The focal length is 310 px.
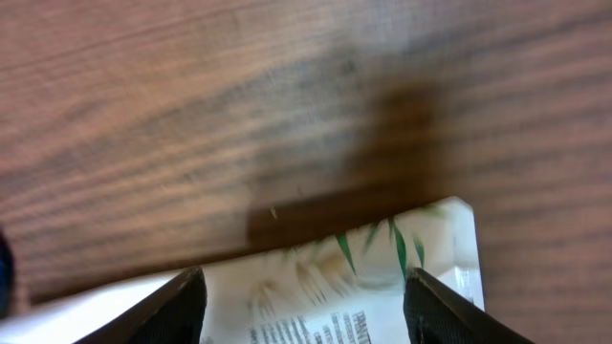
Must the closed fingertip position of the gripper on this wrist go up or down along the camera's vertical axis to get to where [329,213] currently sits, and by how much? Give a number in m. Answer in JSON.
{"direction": "up", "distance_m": 0.019}

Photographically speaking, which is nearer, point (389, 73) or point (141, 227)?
point (389, 73)

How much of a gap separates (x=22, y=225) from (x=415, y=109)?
18.4 centimetres

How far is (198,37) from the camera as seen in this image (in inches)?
4.31

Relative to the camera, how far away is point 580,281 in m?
0.105

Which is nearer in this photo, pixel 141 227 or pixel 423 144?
pixel 423 144

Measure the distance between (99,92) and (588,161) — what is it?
174 millimetres

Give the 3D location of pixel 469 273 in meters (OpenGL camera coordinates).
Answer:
(0.057, -0.035, -0.106)

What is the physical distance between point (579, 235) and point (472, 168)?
0.041 m

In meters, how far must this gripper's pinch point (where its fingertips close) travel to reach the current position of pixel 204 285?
0.031

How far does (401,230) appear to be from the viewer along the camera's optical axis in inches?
4.25

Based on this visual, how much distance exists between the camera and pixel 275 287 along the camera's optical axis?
0.385 feet

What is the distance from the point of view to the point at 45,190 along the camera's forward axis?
0.457ft

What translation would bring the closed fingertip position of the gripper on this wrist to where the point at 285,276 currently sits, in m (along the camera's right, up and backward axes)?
(-0.007, -0.005, -0.022)

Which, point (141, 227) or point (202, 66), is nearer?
point (202, 66)

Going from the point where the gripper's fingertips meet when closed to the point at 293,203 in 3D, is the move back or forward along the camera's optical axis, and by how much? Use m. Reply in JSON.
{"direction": "forward", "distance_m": 0.023}

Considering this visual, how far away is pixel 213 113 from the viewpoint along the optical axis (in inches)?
4.53

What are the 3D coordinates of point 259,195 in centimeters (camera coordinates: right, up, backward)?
(-1.7, -1.0, -12.0)

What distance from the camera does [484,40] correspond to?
9.3cm

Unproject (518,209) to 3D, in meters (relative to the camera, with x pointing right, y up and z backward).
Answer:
(0.072, -0.013, -0.103)

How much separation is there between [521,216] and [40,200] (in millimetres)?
198

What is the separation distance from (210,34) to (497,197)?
11.3 cm

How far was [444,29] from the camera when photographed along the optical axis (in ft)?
0.310

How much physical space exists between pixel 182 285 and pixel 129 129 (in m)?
0.074

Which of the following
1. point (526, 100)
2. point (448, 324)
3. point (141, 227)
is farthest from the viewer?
point (141, 227)

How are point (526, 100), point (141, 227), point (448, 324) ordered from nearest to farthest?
point (448, 324)
point (526, 100)
point (141, 227)

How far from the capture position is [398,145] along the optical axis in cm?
10.5
